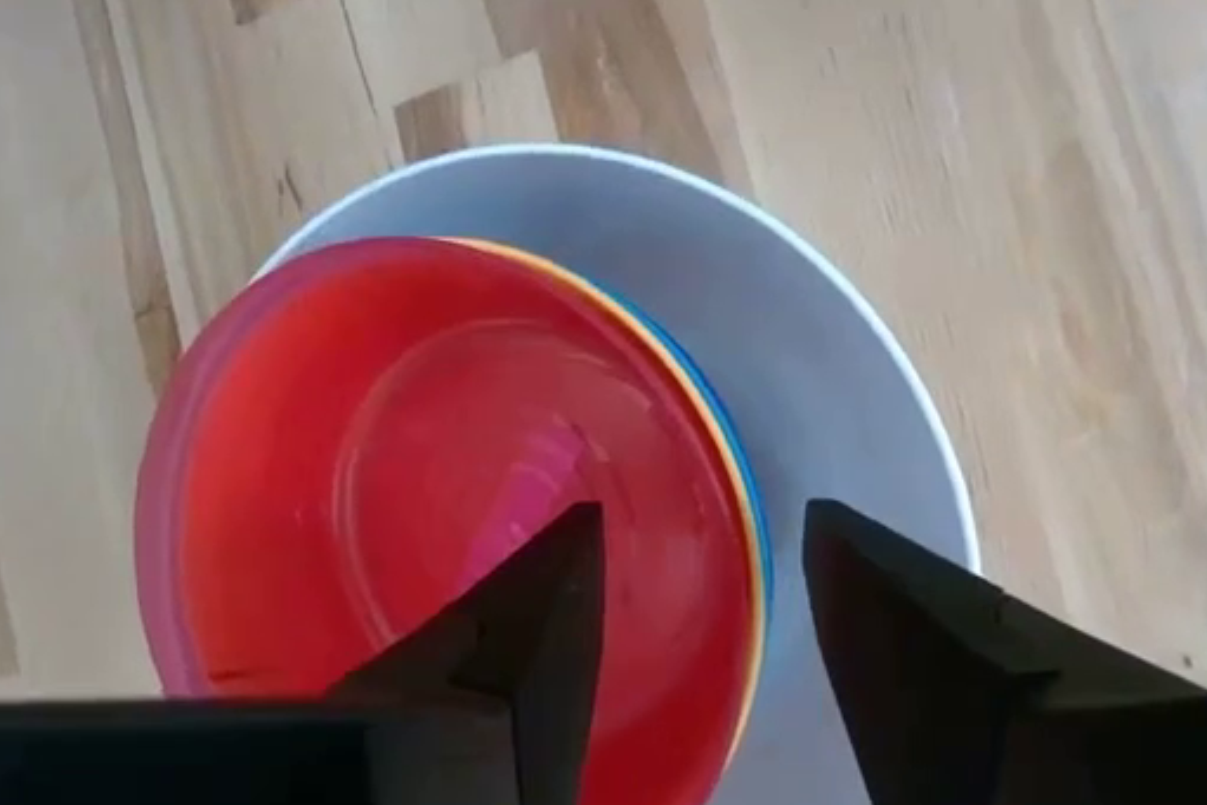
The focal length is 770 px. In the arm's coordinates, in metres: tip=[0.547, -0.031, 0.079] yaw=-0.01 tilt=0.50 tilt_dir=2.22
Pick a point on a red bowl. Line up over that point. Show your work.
Red bowl: at (416, 397)
Spot straight below the gripper: (727, 522)
Gap right in the image ≈ -0.066 m
Gap up in the image ≈ 0.020 m
Image right, in the arm's axes = (cos(yaw), sin(yaw)) = (cos(-0.01), sin(-0.01)) = (1.000, -0.010)
Image up, in the arm's axes = (-sin(yaw), cos(yaw)) = (0.010, 1.000)
Move = gap right * image right + gap up * image up = -0.066 * (1.000, -0.010) + 0.020 * (0.010, 1.000) = (-0.066, 0.021) m
New position = tip + move = (0.547, -0.031) + (-0.066, 0.021) = (0.481, -0.010) m
Distance to move = sqrt((-0.066)^2 + 0.021^2) = 0.069 m
Lined up to begin with (within 0.02 m)? 0.069 >= 0.02, so no
